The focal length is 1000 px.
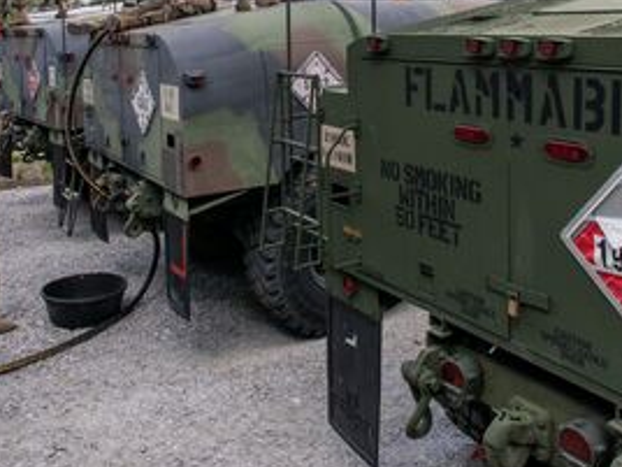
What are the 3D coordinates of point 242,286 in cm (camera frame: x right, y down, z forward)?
(-54, 41, 782)

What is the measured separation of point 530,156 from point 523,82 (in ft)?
0.81

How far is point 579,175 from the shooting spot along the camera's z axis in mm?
3145

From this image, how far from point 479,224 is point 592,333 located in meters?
0.60

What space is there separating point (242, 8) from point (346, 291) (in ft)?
10.1

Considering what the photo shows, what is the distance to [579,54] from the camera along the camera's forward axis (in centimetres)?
308

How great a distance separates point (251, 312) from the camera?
23.7ft

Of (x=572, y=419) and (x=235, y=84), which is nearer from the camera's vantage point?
(x=572, y=419)

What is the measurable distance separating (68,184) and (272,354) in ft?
11.7

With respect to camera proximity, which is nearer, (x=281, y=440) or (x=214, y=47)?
(x=281, y=440)

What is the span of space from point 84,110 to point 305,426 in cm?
417

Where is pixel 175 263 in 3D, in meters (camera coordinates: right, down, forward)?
(-0.85, 0.19, 6.25)

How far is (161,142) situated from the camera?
6.36m

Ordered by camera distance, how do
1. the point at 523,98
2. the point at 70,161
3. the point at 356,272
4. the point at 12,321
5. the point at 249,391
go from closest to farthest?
the point at 523,98
the point at 356,272
the point at 249,391
the point at 12,321
the point at 70,161

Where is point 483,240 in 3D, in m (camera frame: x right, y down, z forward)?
(0.61, 0.02, 3.59)

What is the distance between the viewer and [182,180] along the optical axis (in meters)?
6.07

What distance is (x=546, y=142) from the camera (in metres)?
3.24

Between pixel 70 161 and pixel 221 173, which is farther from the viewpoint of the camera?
pixel 70 161

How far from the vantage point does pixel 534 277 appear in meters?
3.39

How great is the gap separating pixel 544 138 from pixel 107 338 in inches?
170

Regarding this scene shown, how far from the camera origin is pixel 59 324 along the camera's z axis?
7.06 meters

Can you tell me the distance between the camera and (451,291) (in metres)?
3.82

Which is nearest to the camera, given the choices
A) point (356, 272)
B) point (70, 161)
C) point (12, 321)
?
point (356, 272)
